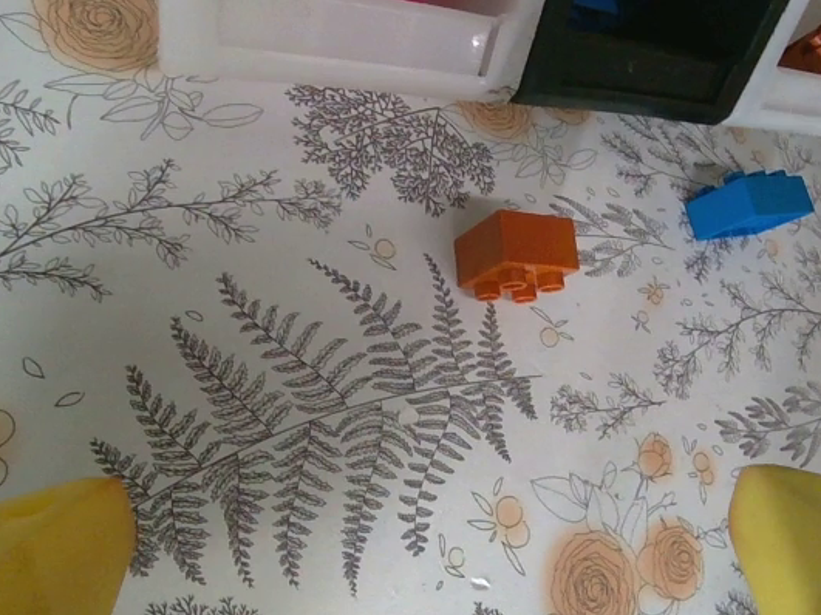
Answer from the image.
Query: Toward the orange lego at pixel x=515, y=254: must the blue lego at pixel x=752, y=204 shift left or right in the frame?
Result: left
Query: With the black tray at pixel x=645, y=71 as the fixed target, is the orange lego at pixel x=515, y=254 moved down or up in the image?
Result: up
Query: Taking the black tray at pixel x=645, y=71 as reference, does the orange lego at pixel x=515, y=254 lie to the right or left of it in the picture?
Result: left
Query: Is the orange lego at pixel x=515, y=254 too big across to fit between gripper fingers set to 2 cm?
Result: yep
